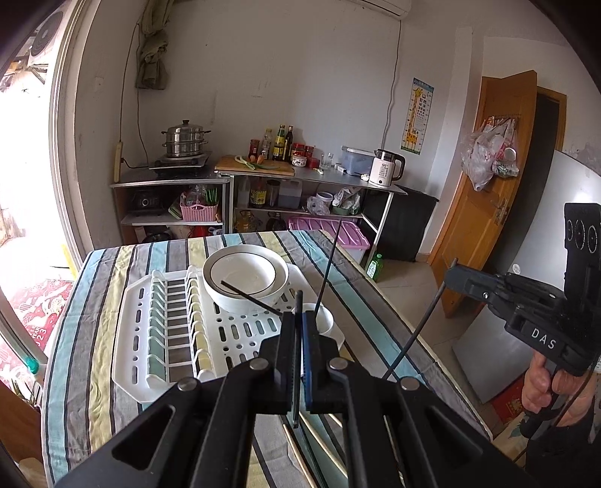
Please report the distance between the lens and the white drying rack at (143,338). roughly 31.2 cm
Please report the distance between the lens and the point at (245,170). roughly 113.5 cm
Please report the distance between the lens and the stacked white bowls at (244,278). roughly 42.6 cm
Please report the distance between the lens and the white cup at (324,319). roughly 36.3 cm
